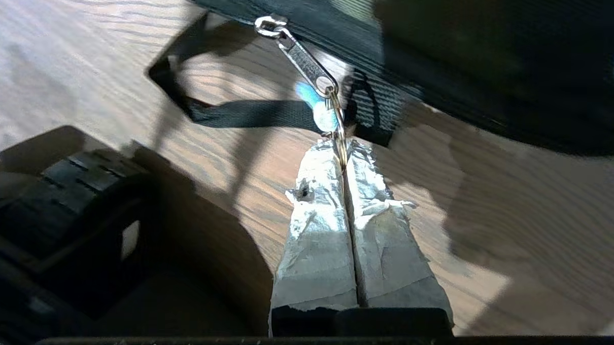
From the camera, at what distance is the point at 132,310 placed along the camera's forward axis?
0.983 feet

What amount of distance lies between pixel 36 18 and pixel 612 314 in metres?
0.64

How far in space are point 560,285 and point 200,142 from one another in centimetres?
37.3

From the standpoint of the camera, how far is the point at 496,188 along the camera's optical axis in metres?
0.27

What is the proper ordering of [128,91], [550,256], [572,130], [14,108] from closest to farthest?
[572,130] → [550,256] → [128,91] → [14,108]

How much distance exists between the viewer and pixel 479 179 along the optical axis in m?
0.27

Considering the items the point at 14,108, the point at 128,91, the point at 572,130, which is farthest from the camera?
the point at 14,108

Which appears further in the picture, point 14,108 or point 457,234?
point 14,108

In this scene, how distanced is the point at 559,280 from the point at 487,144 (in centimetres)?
14.8

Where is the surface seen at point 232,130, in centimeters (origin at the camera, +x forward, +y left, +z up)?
(32.8, 7.5, 4.2)

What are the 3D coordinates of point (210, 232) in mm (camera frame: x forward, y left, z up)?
(407, 120, -75)

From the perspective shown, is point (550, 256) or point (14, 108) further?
point (14, 108)

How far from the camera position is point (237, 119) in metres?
0.31

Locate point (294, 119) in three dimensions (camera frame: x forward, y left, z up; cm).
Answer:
(29.5, 1.2, 4.8)

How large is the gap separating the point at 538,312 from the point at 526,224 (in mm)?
102

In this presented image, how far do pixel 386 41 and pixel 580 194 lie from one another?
19.2 centimetres

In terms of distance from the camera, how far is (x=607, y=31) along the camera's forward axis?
19.4cm

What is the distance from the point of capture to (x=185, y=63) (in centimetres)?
30.9

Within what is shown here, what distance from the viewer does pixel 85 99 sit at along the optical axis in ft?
1.24

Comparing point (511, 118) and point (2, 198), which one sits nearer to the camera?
point (511, 118)

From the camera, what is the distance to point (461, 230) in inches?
11.55

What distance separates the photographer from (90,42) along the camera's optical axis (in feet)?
1.12

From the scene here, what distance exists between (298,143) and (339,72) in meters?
0.08
